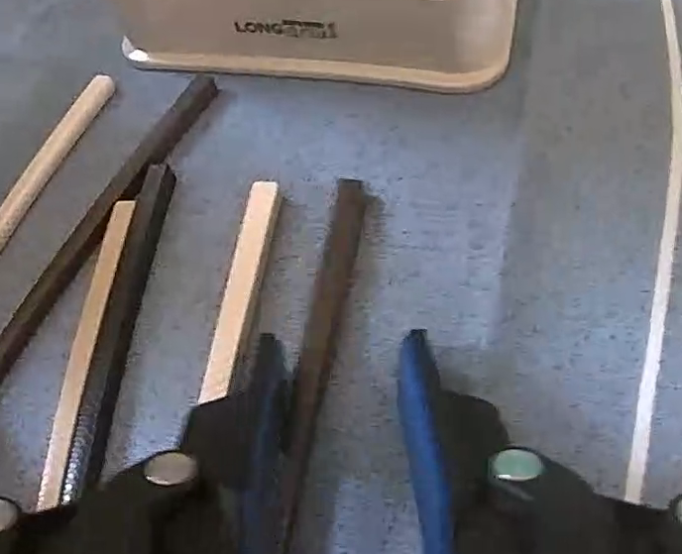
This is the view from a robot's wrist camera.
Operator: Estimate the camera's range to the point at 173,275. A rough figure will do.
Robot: Roughly 15 centimetres.
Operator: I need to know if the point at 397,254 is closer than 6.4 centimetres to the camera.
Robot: no
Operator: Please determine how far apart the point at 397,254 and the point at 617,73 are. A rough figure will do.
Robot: Roughly 9 centimetres.
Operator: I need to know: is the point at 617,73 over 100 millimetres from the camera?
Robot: yes
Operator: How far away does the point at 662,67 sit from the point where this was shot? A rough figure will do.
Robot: 15 centimetres or so.
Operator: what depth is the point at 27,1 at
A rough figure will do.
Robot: Maybe 22 centimetres.
